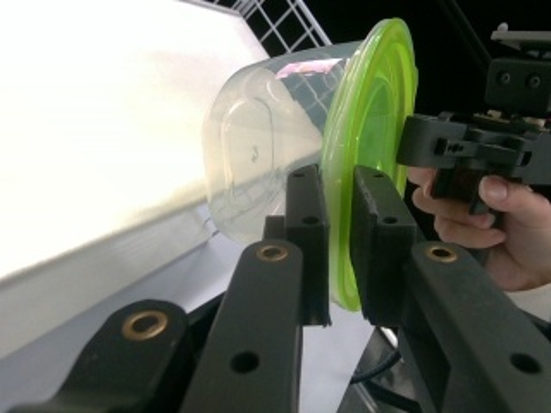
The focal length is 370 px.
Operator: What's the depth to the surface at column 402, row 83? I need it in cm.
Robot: about 16.5cm
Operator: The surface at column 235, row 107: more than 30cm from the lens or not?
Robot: no
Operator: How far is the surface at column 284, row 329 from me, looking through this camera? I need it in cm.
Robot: about 5.6cm
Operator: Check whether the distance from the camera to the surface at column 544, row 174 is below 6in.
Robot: no
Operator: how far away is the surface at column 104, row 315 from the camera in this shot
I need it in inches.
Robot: about 13.2in
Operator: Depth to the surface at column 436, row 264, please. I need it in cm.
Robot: about 7.1cm
